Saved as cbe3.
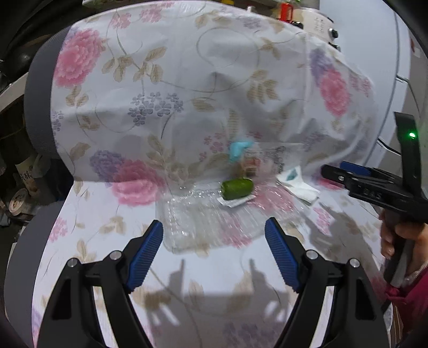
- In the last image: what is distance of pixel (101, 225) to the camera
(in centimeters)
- Close to 21.4 cm.
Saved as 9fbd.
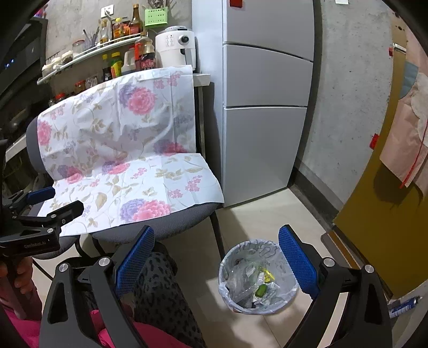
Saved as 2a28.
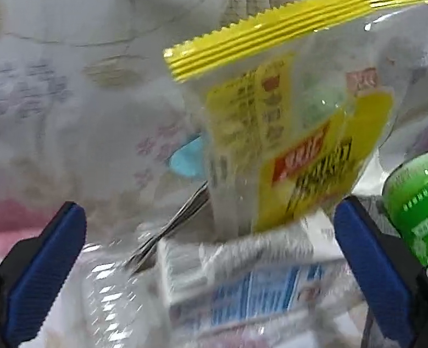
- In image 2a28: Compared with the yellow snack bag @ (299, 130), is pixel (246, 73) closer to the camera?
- Yes
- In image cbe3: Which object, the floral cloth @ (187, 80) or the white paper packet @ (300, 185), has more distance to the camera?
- I think the white paper packet.
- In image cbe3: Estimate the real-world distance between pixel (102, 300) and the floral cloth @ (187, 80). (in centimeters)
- Best guess: 30.3 cm.
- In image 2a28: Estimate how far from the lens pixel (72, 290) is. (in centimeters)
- Its depth is about 24.4 cm.
